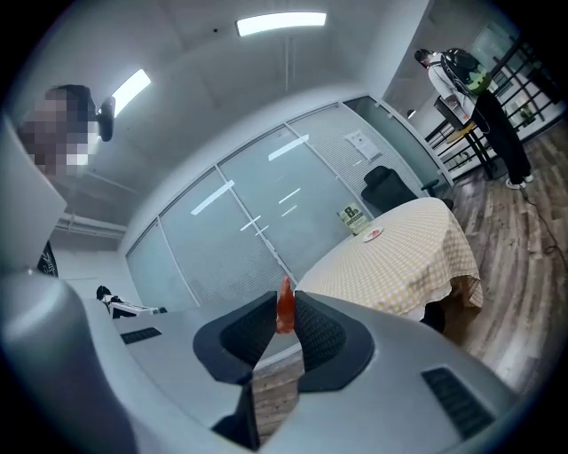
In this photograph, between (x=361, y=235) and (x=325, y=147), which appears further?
(x=325, y=147)

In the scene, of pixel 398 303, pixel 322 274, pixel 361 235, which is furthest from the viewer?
pixel 361 235

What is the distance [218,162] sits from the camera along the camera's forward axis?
4.914ft

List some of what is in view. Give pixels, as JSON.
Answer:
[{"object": "orange-red shrimp", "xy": [285, 310]}]

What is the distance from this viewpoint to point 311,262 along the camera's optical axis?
1.31 meters

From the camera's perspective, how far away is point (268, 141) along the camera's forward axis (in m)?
1.55

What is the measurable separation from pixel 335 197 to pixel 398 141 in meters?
1.77

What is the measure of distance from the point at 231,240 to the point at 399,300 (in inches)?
55.56

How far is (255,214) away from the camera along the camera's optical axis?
1403mm

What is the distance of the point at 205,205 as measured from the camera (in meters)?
1.44

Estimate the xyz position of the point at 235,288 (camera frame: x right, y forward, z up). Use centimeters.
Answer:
(-52.3, 129.0, -65.3)

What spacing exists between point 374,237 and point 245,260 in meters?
1.17

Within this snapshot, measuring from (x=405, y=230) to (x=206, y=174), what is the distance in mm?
1961

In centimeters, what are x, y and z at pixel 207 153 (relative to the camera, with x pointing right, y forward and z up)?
(-106.2, 154.3, 99.0)

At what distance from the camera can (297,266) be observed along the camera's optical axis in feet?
4.30

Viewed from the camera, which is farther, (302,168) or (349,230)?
(302,168)

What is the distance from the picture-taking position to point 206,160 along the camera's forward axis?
152.8 cm

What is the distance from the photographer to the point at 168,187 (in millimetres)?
1493
